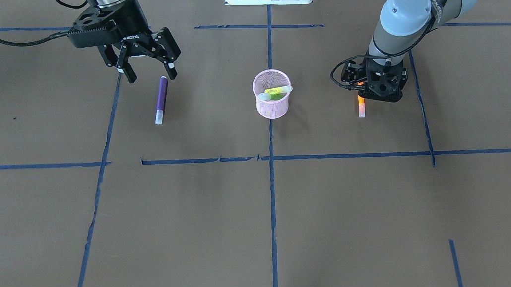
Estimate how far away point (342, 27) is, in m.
1.01
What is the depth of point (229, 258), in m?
0.74
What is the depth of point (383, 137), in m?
0.87
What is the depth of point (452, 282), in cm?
73.1
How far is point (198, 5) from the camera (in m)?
1.02
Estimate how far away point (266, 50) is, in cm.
96.1
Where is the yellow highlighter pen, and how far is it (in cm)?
(274, 90), 84.1 cm
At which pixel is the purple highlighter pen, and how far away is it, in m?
(162, 93), 0.881 m
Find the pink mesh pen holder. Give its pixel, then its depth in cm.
(265, 80), 85.7 cm
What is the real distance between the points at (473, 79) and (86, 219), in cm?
103.6
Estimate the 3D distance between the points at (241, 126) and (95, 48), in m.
0.47
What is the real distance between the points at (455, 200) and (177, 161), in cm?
66.7
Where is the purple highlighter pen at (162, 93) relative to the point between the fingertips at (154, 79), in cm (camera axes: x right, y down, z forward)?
-4.9, 1.8, 17.1
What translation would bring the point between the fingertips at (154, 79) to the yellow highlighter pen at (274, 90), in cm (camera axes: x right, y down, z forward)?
24.2, 1.2, 13.1
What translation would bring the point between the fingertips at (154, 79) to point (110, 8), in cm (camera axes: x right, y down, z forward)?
-1.4, -10.3, -14.1
